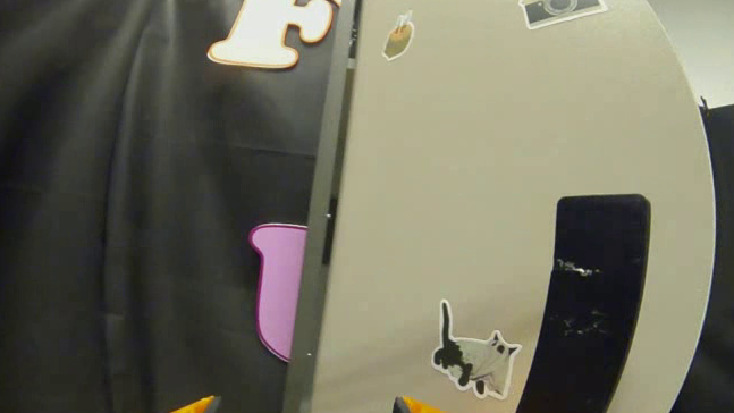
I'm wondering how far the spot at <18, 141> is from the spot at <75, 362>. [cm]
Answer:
40.5
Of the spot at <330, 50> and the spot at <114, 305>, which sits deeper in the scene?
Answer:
spot at <330, 50>
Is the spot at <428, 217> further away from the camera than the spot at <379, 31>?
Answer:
no
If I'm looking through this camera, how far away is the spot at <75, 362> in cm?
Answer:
38.8
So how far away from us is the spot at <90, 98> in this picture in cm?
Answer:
45.9
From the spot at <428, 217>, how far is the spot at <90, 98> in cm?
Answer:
59.9
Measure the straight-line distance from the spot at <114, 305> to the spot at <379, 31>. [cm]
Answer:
62.0
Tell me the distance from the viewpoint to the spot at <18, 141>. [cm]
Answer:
31.1
